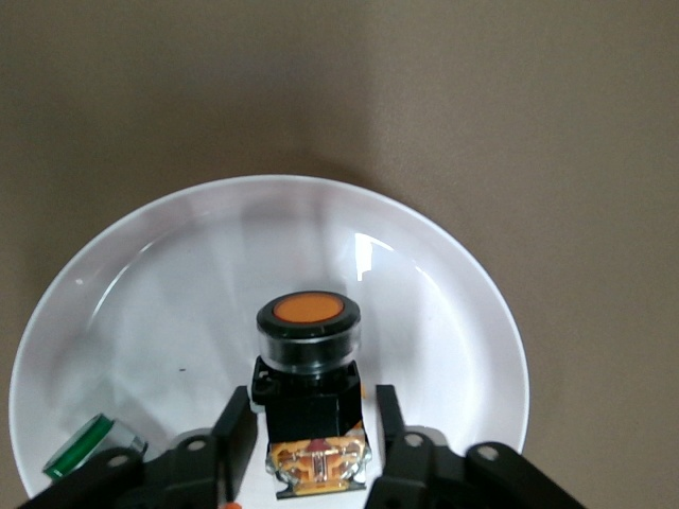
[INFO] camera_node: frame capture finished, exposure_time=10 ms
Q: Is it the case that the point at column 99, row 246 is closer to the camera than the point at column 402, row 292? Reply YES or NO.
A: YES
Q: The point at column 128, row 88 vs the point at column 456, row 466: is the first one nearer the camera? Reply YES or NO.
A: NO
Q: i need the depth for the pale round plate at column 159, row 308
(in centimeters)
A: Roughly 14.6 centimetres
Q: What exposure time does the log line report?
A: The log line reports an exposure time of 10 ms.
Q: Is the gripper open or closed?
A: The gripper is open, with a gap between its two black fingers.
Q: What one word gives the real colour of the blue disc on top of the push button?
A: Orange.
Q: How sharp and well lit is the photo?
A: The photo is a little soft and grainy, with dim, uneven lighting and a bright reflection on the shiny surface.
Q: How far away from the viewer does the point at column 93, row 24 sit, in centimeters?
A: Roughly 13.1 centimetres
